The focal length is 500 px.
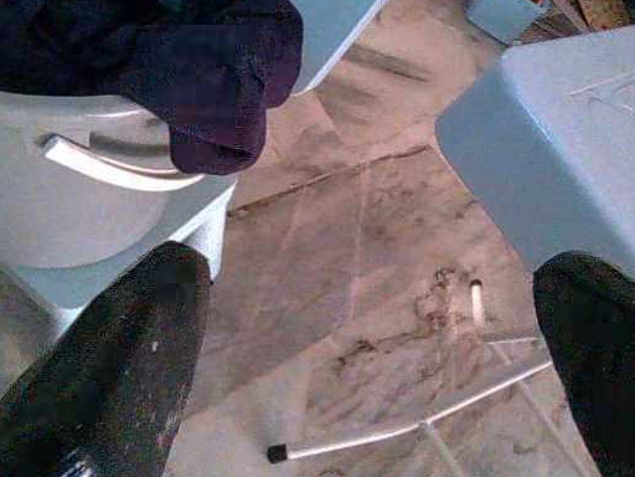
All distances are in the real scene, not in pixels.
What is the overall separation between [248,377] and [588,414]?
852 millimetres

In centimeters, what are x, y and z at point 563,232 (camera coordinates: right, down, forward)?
(10.0, -0.2, 19.8)

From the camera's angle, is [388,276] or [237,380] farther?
[388,276]

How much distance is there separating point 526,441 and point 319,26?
3.165 ft

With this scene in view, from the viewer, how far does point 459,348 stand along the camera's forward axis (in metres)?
1.09

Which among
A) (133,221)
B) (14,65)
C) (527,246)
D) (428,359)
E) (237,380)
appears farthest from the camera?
(428,359)

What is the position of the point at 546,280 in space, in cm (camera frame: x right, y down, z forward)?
(4.4, 0.8, 9.4)

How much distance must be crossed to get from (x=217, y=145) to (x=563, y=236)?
234mm

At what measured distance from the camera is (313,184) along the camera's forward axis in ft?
3.79

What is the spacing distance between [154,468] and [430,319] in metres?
1.07

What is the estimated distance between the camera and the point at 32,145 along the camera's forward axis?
30.9 centimetres

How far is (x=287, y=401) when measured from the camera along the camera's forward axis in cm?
89.5

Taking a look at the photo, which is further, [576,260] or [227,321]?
[227,321]

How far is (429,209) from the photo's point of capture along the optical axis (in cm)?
125.7

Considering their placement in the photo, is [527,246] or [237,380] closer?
[527,246]

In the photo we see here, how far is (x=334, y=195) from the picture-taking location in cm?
116.2

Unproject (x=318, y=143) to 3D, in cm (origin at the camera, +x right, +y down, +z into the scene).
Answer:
(0.3, -23.2, 122.0)

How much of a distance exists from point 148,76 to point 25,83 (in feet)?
0.30

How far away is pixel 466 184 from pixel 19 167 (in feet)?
0.95

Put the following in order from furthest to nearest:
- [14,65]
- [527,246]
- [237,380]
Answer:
[237,380]
[14,65]
[527,246]

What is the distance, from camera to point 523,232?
0.21 metres

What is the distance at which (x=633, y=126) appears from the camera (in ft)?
0.73

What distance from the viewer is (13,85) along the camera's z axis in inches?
13.17
